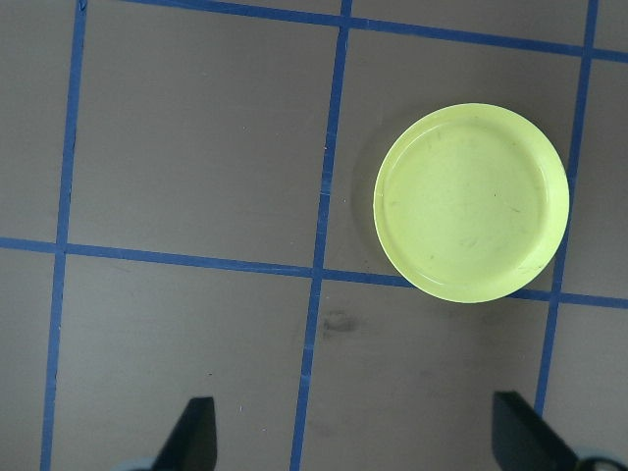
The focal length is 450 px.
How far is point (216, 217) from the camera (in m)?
0.429
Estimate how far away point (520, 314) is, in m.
0.447
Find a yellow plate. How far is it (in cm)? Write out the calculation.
Position in the image: (472, 198)
Edges: (471, 103), (471, 301)
Size in pixels = 301 - 103 = 198 px
Real size ≈ 18.4 cm
Distance from the camera = focal length * real size / size in pixels = 450 * 18.4 / 198 = 41.8 cm
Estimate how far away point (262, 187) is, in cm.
42.9
